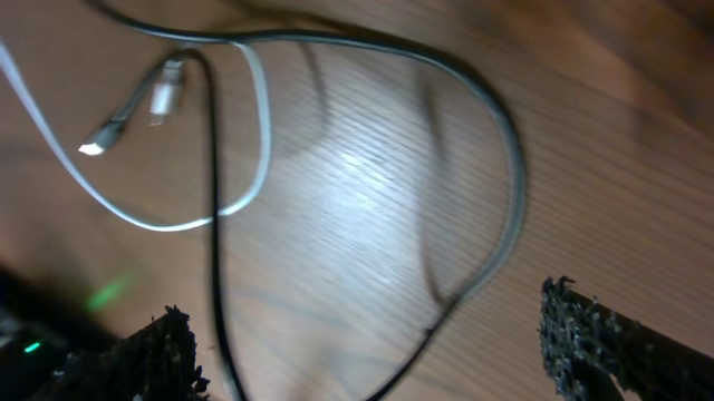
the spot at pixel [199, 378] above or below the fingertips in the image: below
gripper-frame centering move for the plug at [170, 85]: left by 10.0 cm, up by 4.6 cm
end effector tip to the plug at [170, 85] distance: 16.9 cm
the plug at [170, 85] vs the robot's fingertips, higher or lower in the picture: higher
